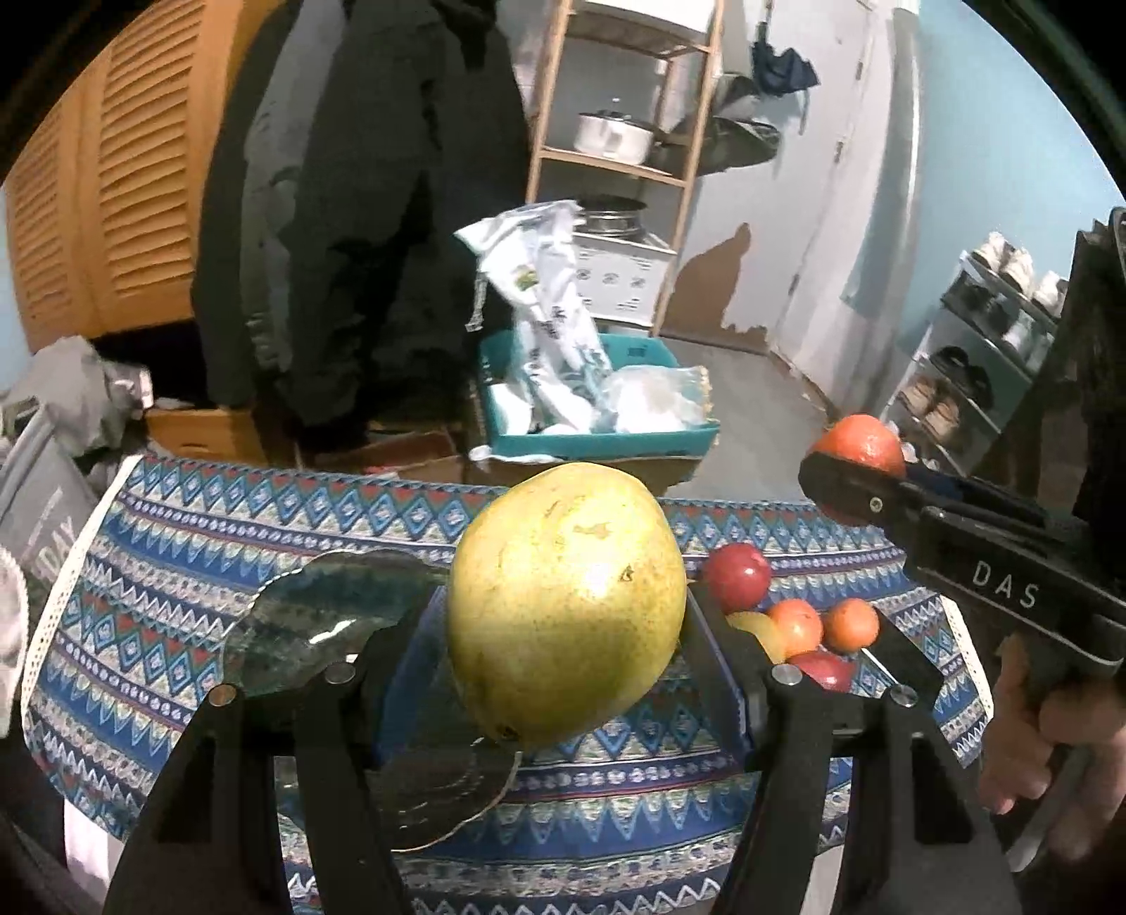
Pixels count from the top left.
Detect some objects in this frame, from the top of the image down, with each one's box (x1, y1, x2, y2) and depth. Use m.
1. black jacket: [283, 0, 529, 426], 0.407 m
2. white rice cooker: [574, 111, 656, 165], 0.601 m
3. white plastic bag: [456, 201, 612, 432], 0.611 m
4. teal plastic bin: [479, 331, 719, 460], 0.796 m
5. white plastic bag: [603, 365, 711, 434], 0.648 m
6. yellow fruit: [448, 463, 687, 748], 0.085 m
7. red apple: [702, 543, 771, 614], 0.369 m
8. clear glass plate: [222, 549, 520, 851], 0.257 m
9. yellow fruit: [726, 611, 786, 664], 0.324 m
10. red apple: [787, 650, 854, 693], 0.296 m

